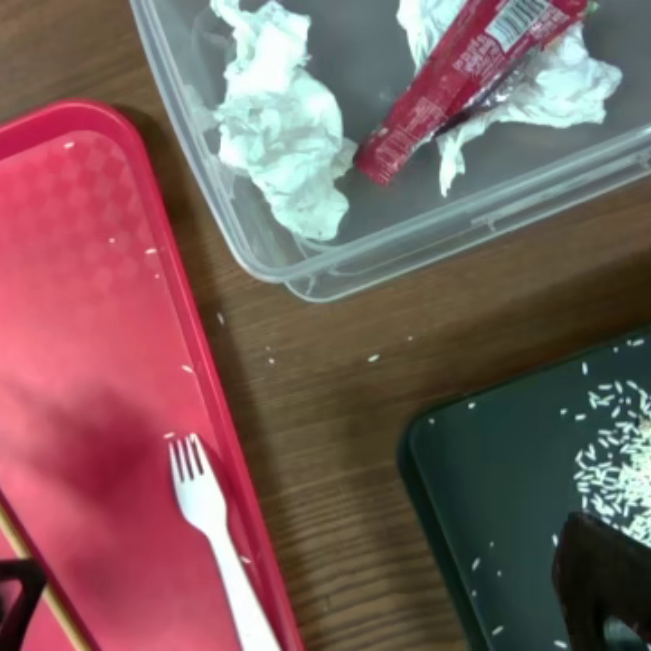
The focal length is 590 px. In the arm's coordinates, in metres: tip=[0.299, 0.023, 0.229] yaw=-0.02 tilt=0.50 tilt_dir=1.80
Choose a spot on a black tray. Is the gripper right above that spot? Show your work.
Black tray: pixel (489, 469)
Spot straight below the gripper: (331, 411)
Gap right in the image ≈ 0.085 m
Gap up in the image ≈ -0.029 m
Image right, in the arm's axes = (cos(yaw), sin(yaw)) = (cos(-0.02), sin(-0.02)) = (1.000, -0.020)
Image up, in the arm's axes = (-sin(yaw), cos(yaw)) = (0.020, 1.000)
Move = gap right × image right + gap up × image up = 0.085 × (1.000, -0.020) + (-0.029) × (0.020, 1.000) = (0.084, -0.031) m
Target = tip + move = (0.299, 0.023) + (0.084, -0.031) = (0.383, -0.008) m
Distance to move = √(0.084² + (-0.031)²) = 0.090 m
Lined up (within 0.02 m)? 0.090 ≥ 0.02, so no
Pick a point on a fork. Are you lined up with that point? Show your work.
Fork: pixel (196, 485)
Spot straight below the gripper: (331, 411)
Gap right in the image ≈ -0.075 m
Gap up in the image ≈ -0.044 m
Image right, in the arm's axes = (cos(yaw), sin(yaw)) = (cos(-0.02), sin(-0.02)) = (1.000, -0.020)
Image up, in the arm's axes = (-sin(yaw), cos(yaw)) = (0.020, 1.000)
Move = gap right × image right + gap up × image up = -0.075 × (1.000, -0.020) + (-0.044) × (0.020, 1.000) = (-0.076, -0.042) m
Target = tip + move = (0.299, 0.023) + (-0.076, -0.042) = (0.223, -0.019) m
Distance to move = √((-0.076)² + (-0.042)²) = 0.087 m
Lined up (within 0.02 m)? 0.087 ≥ 0.02, so no
